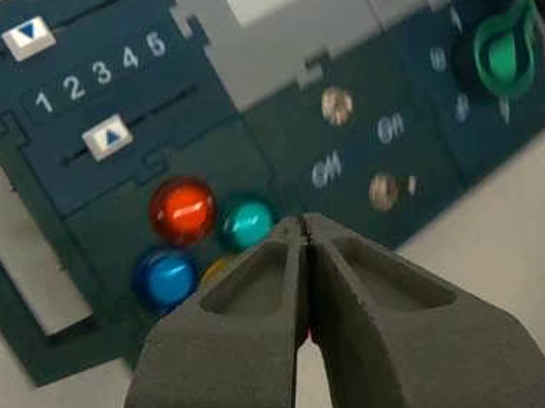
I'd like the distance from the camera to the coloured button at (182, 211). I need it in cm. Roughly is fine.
Its depth is about 29 cm.

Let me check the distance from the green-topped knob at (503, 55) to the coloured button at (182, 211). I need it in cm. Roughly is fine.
Straight line: 21 cm.

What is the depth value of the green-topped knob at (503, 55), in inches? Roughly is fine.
It's 14 in away.

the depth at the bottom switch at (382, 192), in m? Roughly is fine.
Close to 0.34 m.

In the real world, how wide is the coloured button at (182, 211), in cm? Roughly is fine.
About 3 cm, judging by the image.

